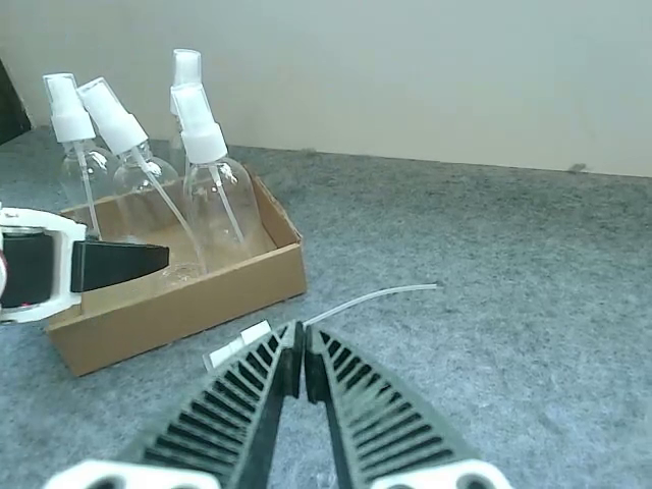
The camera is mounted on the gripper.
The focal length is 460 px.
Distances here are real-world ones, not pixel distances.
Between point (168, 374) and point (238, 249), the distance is 0.086 meters.
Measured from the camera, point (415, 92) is 0.436 meters away.
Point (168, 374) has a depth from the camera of 0.274 meters.
